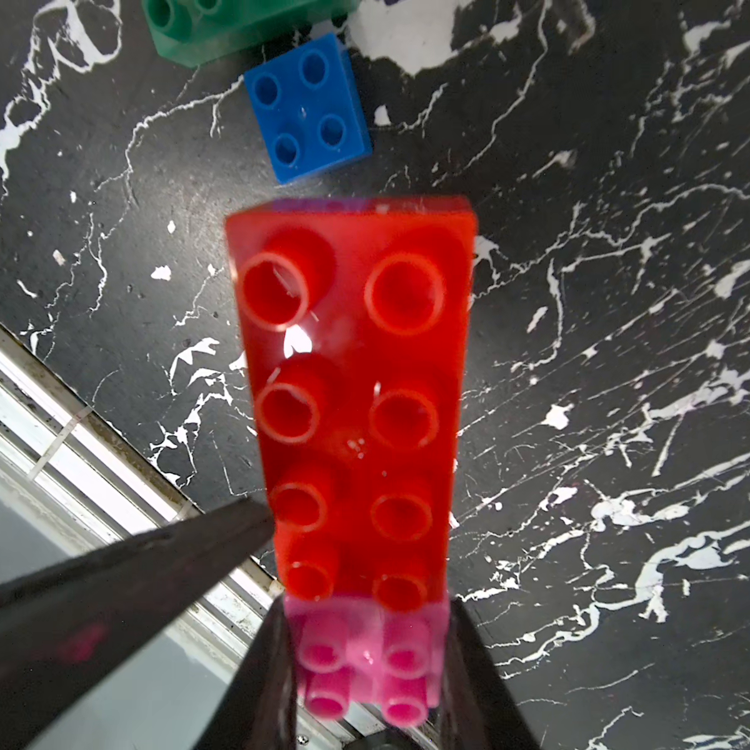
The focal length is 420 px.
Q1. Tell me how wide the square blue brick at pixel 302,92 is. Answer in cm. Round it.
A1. The true width of the square blue brick at pixel 302,92 is 3 centimetres.

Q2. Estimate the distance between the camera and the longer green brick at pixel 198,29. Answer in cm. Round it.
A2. The longer green brick at pixel 198,29 appears at a camera distance of 13 centimetres.

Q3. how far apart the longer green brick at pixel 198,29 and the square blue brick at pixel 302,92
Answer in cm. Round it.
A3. From the longer green brick at pixel 198,29 to the square blue brick at pixel 302,92 it is 4 centimetres.

